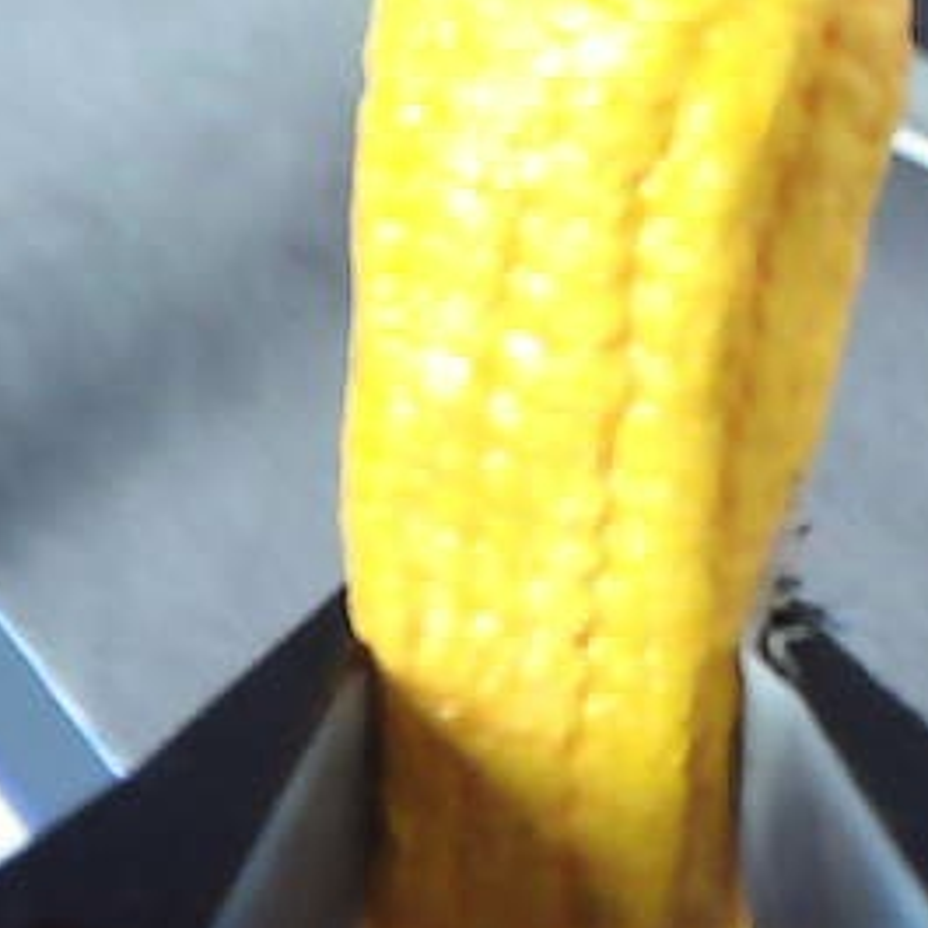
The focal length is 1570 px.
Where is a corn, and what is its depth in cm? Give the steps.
Pixel: (604, 439)
Edges: (345, 443), (798, 480)
Size in pixels = sqrt((798 - 345)^2 + (480 - 443)^2) = 455 px
True size ≈ 3.2 cm
Depth = focal length * true size / size in pixels = 1570 * 3.2 / 455 = 11.0 cm
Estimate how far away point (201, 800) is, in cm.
9.3
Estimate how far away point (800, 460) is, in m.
0.11
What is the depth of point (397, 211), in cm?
10.4
